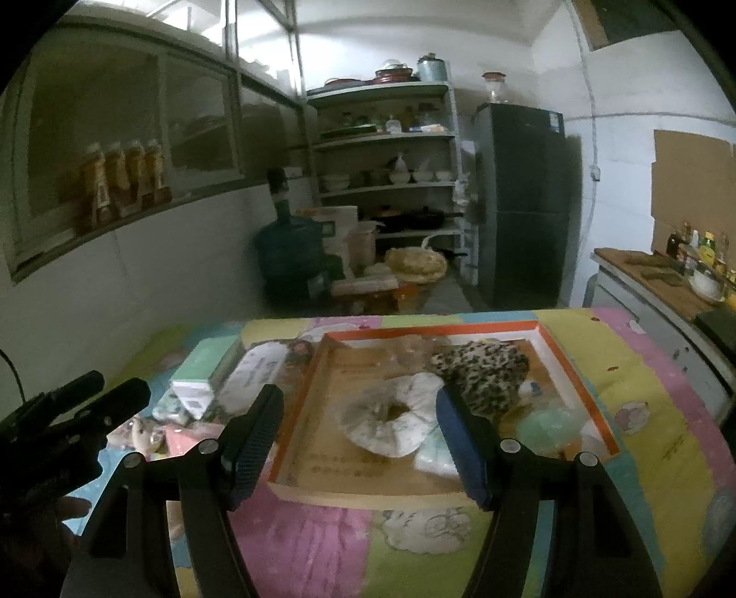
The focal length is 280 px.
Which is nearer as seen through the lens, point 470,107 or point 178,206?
point 178,206

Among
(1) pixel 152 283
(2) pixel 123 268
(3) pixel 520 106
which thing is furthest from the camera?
(3) pixel 520 106

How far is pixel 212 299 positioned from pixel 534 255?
192.5 centimetres

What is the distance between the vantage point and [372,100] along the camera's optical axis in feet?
5.545

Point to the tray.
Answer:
(575,368)

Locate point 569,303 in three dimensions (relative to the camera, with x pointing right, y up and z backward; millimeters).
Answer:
(1667, 78, -1840)

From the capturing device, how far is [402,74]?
4.560 feet

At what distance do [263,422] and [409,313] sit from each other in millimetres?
969

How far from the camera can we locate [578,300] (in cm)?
170.3

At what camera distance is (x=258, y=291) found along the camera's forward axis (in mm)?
1035

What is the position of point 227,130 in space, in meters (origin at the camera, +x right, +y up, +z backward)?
(-0.576, 0.775, -0.916)

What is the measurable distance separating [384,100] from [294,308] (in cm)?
176.8

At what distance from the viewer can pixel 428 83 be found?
53.80 inches

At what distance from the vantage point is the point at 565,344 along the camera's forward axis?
1.067 ft

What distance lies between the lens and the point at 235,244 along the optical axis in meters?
0.883

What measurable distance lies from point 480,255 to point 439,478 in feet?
6.867

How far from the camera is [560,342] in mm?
331

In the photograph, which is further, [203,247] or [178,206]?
[203,247]

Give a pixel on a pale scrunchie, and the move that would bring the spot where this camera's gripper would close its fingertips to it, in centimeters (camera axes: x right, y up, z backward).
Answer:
(391, 426), offset (2.5, -6.3, -10.7)

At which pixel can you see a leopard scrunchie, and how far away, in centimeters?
(483, 373), 24.1 centimeters
